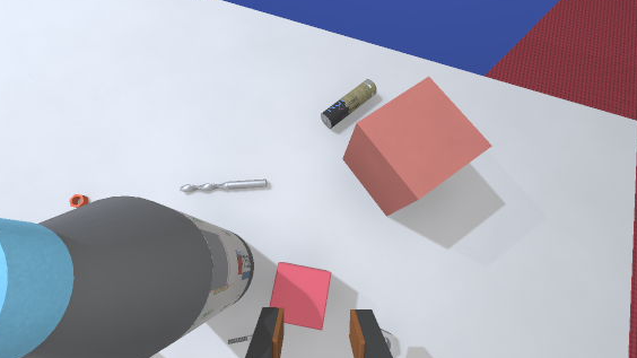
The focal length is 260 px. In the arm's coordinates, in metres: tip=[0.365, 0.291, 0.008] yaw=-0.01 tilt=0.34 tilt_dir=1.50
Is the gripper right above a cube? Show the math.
Cube: at (300, 294)
Going straight down, the gripper lands at: (313, 308)
Error right in the picture: about -0.008 m
Error up in the picture: about 0.008 m
Picture right, in the arm's axes = (cos(yaw), sin(yaw)) = (cos(-0.01), sin(-0.01)) = (1.000, -0.010)
Picture up, in the arm's axes = (-sin(yaw), cos(yaw)) = (0.010, 1.000)
Move = error right * picture right + error up * picture up = -0.008 * (1.000, -0.010) + 0.008 * (0.010, 1.000) = (-0.008, 0.008) m
New position = tip + move = (0.365, 0.291) + (-0.008, 0.008) = (0.357, 0.299) m
Length of the move = sqrt((-0.008)^2 + 0.008^2) = 0.011 m
Lined up (within 0.02 m)? 0.011 < 0.02, so yes
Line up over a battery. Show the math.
Battery: at (348, 103)
Going straight down, the gripper lands at: (313, 308)
Error right in the picture: about 0.026 m
Error up in the picture: about 0.150 m
Picture right, in the arm's axes = (cos(yaw), sin(yaw)) = (cos(-0.01), sin(-0.01)) = (1.000, -0.010)
Picture up, in the arm's axes = (-sin(yaw), cos(yaw)) = (0.010, 1.000)
Move = error right * picture right + error up * picture up = 0.026 * (1.000, -0.010) + 0.150 * (0.010, 1.000) = (0.028, 0.150) m
New position = tip + move = (0.365, 0.291) + (0.028, 0.150) = (0.393, 0.441) m
Length of the move = sqrt(0.028^2 + 0.150^2) = 0.153 m
Already lined up (within 0.02 m)? 0.153 >= 0.02, so no
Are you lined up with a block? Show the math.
Block: at (411, 146)
Going straight down, the gripper lands at: (313, 308)
Error right in the picture: about 0.055 m
Error up in the picture: about 0.094 m
Picture right, in the arm's axes = (cos(yaw), sin(yaw)) = (cos(-0.01), sin(-0.01)) = (1.000, -0.010)
Picture up, in the arm's axes = (-sin(yaw), cos(yaw)) = (0.010, 1.000)
Move = error right * picture right + error up * picture up = 0.055 * (1.000, -0.010) + 0.094 * (0.010, 1.000) = (0.056, 0.093) m
New position = tip + move = (0.365, 0.291) + (0.056, 0.093) = (0.421, 0.384) m
Length of the move = sqrt(0.056^2 + 0.093^2) = 0.109 m
Lined up (within 0.02 m)? 0.109 >= 0.02, so no
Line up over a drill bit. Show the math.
Drill bit: at (226, 185)
Going straight down, the gripper lands at: (313, 308)
Error right in the picture: about -0.067 m
Error up in the picture: about 0.082 m
Picture right, in the arm's axes = (cos(yaw), sin(yaw)) = (cos(-0.01), sin(-0.01)) = (1.000, -0.010)
Picture up, in the arm's axes = (-sin(yaw), cos(yaw)) = (0.010, 1.000)
Move = error right * picture right + error up * picture up = -0.067 * (1.000, -0.010) + 0.082 * (0.010, 1.000) = (-0.066, 0.083) m
New position = tip + move = (0.365, 0.291) + (-0.066, 0.083) = (0.299, 0.374) m
Length of the move = sqrt((-0.066)^2 + 0.083^2) = 0.106 m
Already lined up (within 0.02 m)? 0.106 >= 0.02, so no
